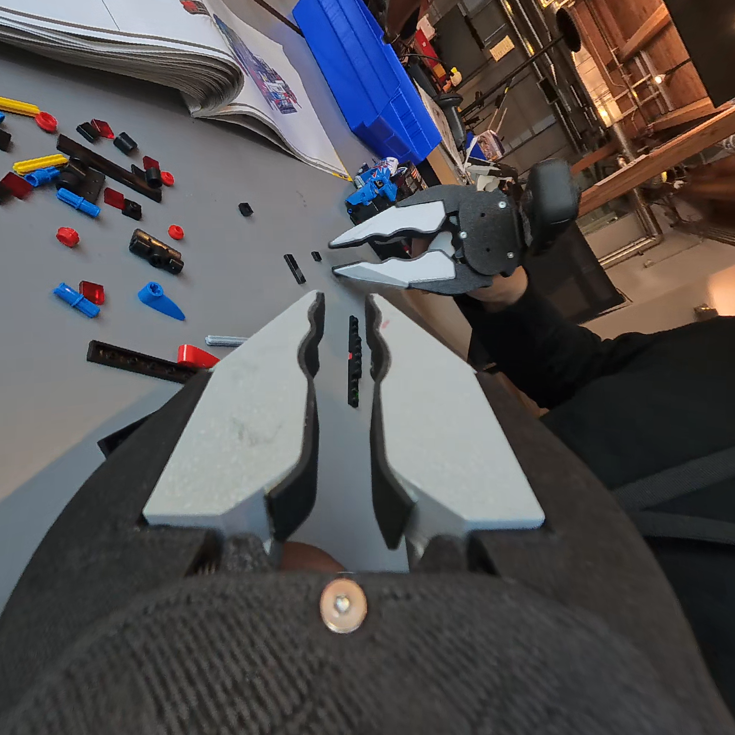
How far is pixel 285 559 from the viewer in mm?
176

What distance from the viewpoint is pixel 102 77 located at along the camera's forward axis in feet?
0.645

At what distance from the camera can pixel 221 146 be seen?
270mm

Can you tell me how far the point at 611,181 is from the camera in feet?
11.759

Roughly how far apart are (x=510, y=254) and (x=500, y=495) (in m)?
0.298

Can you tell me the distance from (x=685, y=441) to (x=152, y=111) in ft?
1.361

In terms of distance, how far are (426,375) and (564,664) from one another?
0.184 feet

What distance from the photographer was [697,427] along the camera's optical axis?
293 millimetres

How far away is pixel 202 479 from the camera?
0.231 feet

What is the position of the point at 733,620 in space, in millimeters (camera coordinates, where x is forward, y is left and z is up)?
(217, -179, -123)

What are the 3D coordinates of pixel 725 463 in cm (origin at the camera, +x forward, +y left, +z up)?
(26.4, -22.1, -5.6)

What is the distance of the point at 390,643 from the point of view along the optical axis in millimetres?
50

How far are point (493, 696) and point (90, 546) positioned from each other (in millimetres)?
58

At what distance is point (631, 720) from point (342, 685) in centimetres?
3.1

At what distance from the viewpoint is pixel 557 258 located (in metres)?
1.586

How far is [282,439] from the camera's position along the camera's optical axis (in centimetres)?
7.8

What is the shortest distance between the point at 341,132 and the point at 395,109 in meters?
0.287

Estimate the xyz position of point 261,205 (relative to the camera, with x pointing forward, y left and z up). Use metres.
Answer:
(0.283, 0.083, 0.126)
